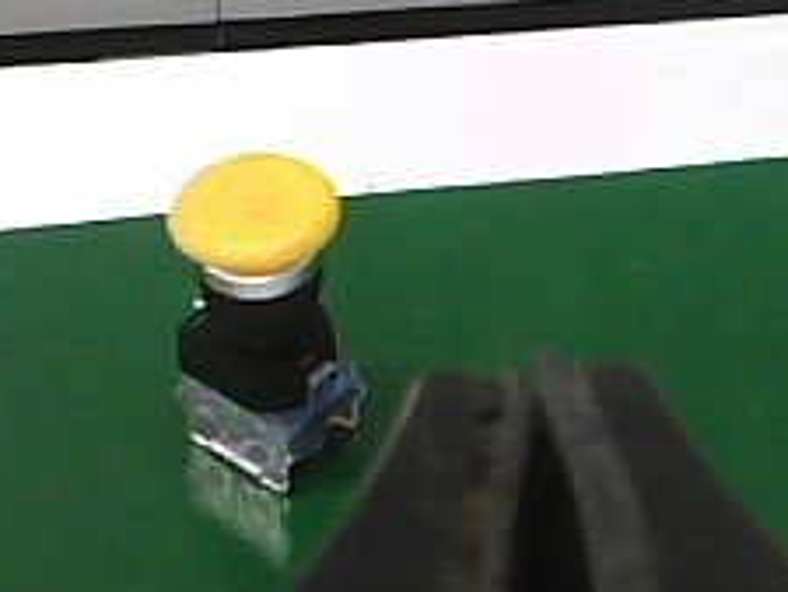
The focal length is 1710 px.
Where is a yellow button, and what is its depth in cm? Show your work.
Position in the image: (257, 215)
Endpoints: (169, 215), (337, 215)
Span in the image = 337 - 169 = 168 px
Physical span ≈ 3.6 cm
Depth = focal length * physical span / span in the image = 1710 * 3.6 / 168 = 36.6 cm
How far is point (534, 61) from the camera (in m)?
0.676
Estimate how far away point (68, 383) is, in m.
0.435
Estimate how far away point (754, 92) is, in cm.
66.3
